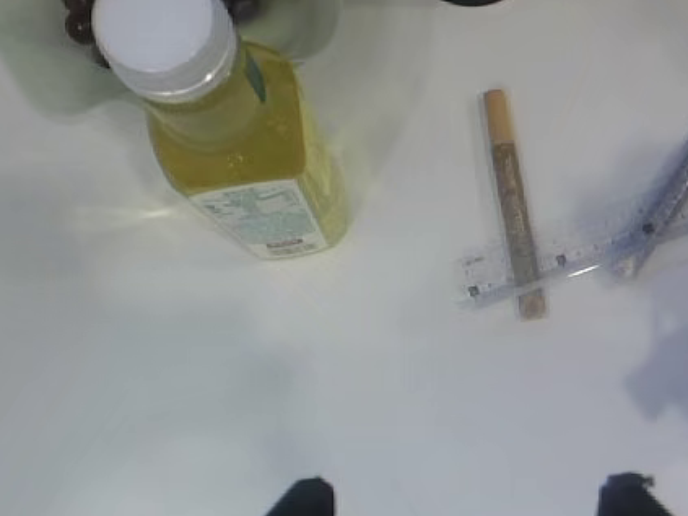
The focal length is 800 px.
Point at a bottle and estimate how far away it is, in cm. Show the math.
Location: (238, 145)
Endpoints: (153, 145), (294, 73)
Size in the image = sqrt((294 - 153)**2 + (145 - 73)**2) = 158 px
Actual size ~ 6.0 cm
Depth = focal length * actual size / size in the image = 800 * 6.0 / 158 = 30.4 cm
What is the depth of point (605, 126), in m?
0.449
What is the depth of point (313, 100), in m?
0.454
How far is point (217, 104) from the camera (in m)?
0.268
